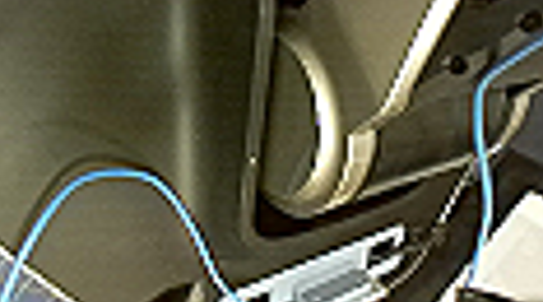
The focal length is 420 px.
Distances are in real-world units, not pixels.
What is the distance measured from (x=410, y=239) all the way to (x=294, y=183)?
0.270 meters

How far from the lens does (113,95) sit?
0.224m

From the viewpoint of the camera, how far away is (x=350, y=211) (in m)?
0.349

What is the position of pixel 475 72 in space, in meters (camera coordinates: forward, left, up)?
(0.176, -0.084, 0.033)

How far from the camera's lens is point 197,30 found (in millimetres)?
232

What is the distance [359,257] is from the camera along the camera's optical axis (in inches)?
16.24

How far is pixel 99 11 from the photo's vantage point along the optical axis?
0.206 metres

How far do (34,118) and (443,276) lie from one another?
0.995m

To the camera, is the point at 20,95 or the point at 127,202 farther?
the point at 127,202

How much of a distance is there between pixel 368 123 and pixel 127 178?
0.466ft

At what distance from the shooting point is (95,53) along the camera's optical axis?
212mm

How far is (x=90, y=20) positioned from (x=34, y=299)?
0.569 metres

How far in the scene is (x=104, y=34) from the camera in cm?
21.1

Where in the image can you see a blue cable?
(187, 225)

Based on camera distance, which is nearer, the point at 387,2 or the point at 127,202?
the point at 387,2

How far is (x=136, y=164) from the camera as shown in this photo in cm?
24.5

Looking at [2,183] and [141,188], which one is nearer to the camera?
[2,183]

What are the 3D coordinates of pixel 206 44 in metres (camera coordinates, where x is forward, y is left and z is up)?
(0.235, 0.037, 0.061)
